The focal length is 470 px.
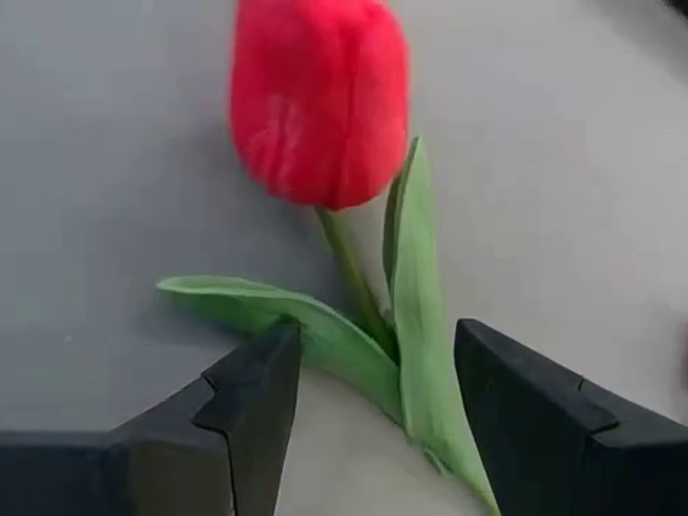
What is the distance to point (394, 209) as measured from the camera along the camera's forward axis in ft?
0.392

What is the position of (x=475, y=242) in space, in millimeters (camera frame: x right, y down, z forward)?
(39, -4, 140)

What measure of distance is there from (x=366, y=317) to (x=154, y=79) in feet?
0.239

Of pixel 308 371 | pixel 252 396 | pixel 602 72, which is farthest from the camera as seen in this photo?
pixel 602 72

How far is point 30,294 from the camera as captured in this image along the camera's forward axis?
0.085m

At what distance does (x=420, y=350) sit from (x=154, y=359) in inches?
2.56

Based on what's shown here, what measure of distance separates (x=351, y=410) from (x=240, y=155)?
7.0 cm

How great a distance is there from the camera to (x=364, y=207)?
0.122 m

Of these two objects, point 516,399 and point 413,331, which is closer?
point 516,399

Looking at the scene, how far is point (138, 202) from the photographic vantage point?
0.094 metres

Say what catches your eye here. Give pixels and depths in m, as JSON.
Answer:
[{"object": "red tulip bud", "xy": [318, 99], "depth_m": 0.085}]

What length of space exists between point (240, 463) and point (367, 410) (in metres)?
0.065

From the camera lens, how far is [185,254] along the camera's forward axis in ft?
0.324

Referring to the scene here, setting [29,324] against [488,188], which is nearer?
[29,324]

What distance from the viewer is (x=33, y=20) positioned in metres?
0.084

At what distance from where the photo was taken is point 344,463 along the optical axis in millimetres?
120

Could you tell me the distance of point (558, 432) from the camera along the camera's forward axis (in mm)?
66

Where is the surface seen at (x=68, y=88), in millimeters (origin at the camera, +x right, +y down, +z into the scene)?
(-53, -32, 87)
